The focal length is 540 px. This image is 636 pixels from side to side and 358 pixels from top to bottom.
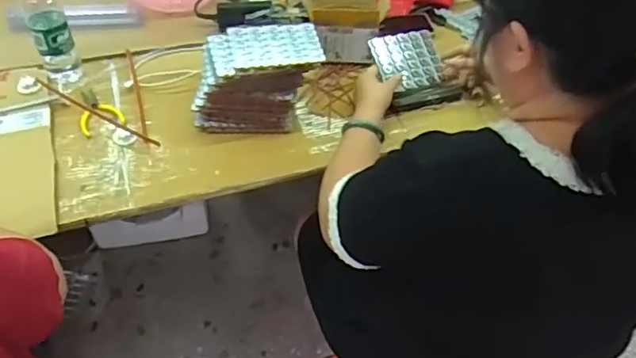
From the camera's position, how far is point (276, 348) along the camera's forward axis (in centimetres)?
155.8

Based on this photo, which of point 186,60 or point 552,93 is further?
point 186,60

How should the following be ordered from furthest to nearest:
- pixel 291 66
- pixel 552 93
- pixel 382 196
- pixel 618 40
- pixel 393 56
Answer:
pixel 393 56 → pixel 291 66 → pixel 382 196 → pixel 552 93 → pixel 618 40

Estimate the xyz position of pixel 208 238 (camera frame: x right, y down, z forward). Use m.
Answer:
(-0.363, 0.197, 1.810)

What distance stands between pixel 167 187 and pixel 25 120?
30.7 cm

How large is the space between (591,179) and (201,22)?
86.5 cm

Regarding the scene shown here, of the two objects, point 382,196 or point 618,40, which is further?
point 382,196

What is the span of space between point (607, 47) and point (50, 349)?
5.064ft

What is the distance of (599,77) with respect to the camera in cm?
51.0

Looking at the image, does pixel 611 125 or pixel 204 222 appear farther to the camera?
pixel 204 222

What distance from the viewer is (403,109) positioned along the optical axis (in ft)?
3.40

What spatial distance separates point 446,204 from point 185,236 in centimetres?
120.4

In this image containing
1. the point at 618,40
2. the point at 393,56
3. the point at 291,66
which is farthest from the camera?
the point at 393,56

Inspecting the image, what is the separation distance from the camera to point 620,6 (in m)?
0.48

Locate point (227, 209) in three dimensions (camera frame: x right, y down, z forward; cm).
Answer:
(-31.1, 10.6, 187.9)

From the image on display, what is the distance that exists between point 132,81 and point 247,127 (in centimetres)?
25.8

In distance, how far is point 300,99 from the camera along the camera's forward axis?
1040mm

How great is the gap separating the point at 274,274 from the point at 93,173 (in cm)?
85.4

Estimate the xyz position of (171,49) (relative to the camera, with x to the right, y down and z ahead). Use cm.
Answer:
(-29.6, -26.3, 110.0)

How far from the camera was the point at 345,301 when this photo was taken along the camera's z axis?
893 mm

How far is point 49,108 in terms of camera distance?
0.98 meters

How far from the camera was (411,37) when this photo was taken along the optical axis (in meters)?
1.07

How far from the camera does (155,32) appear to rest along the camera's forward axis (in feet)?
3.73
